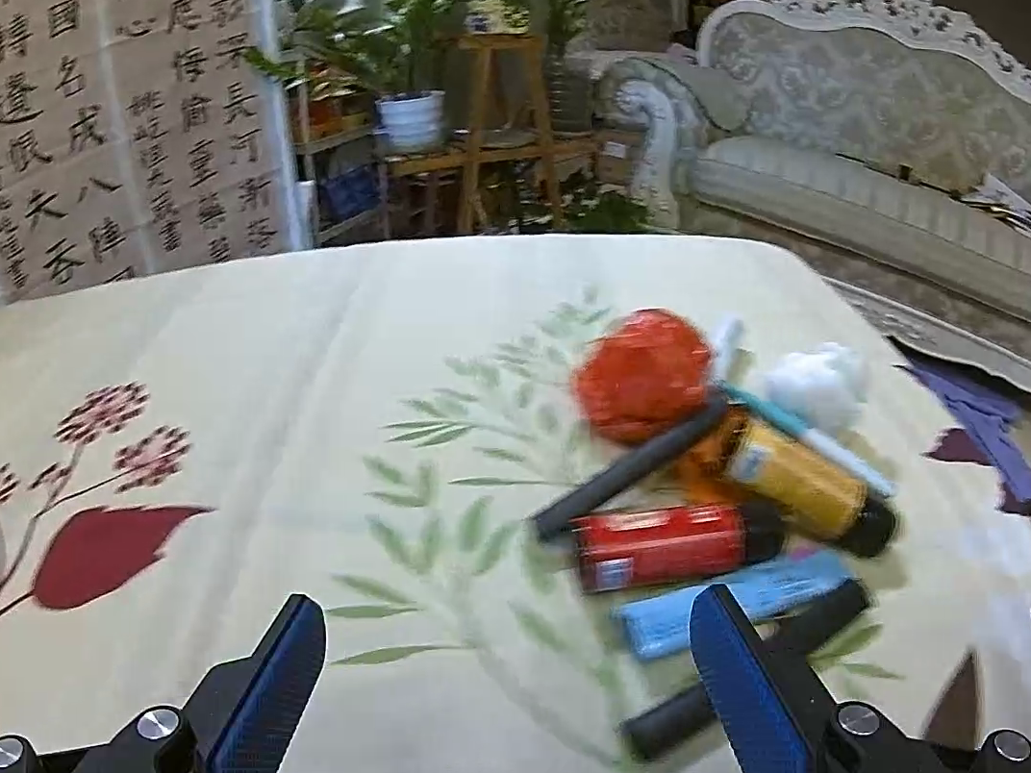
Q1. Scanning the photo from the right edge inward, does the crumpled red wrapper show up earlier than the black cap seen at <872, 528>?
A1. no

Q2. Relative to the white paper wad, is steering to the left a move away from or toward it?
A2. away from

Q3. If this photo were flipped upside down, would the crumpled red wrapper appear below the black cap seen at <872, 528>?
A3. yes

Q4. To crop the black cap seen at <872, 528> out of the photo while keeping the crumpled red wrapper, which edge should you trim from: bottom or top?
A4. bottom

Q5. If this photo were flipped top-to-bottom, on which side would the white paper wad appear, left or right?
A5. right

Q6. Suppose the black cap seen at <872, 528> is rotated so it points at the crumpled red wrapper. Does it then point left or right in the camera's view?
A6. left

